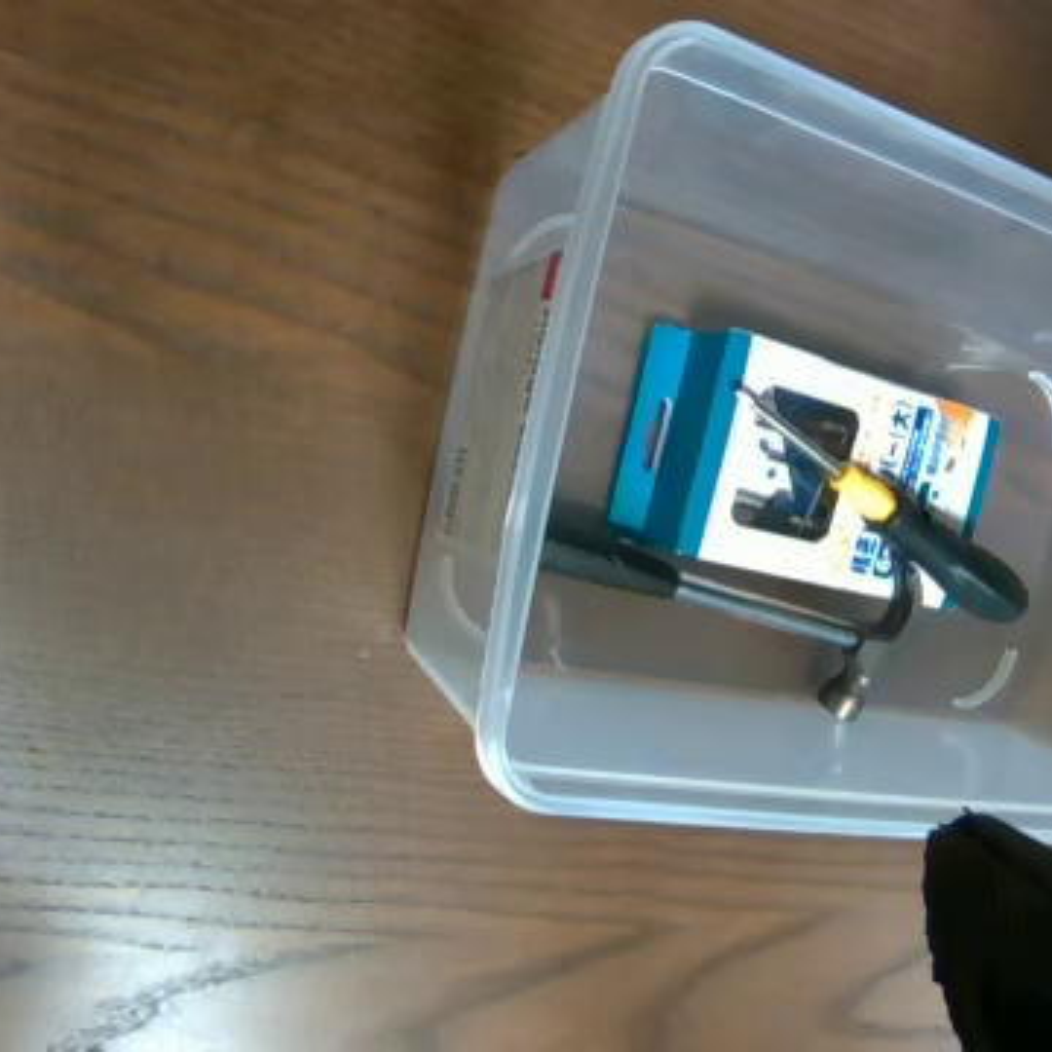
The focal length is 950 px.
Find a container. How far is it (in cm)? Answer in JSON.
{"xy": [743, 200], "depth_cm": 30.9}
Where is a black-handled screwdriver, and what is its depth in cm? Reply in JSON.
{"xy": [977, 580], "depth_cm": 34.0}
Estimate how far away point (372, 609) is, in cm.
30.4
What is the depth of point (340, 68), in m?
0.28
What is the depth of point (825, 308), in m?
0.35
